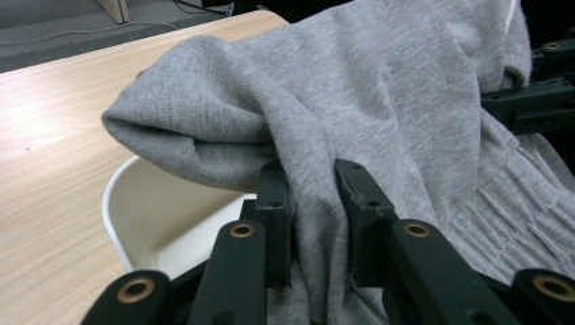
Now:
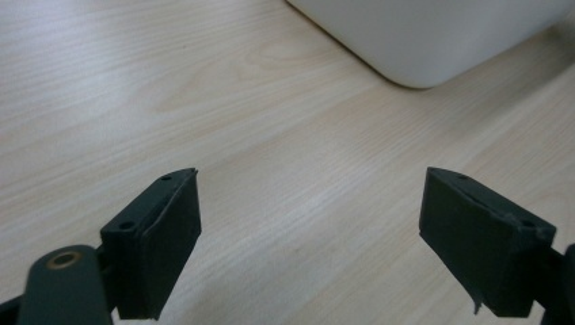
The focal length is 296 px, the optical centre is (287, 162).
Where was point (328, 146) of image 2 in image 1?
out of view
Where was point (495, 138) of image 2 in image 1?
out of view
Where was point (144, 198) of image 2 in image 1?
on the gripper
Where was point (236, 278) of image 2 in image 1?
out of view
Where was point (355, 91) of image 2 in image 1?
out of view
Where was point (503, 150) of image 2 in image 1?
out of view
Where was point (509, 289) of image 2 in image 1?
on the gripper
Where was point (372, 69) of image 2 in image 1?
out of view
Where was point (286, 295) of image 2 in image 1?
out of view
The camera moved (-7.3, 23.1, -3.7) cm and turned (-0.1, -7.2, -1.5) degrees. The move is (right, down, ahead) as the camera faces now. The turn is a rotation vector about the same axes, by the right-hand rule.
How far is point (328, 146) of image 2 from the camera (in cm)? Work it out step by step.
Match in image 1: out of view, so can't triangulate
Estimated depth ≈ 17.4 cm
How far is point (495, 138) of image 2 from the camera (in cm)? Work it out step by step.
Match in image 1: out of view, so can't triangulate
Estimated depth ≈ 19.6 cm
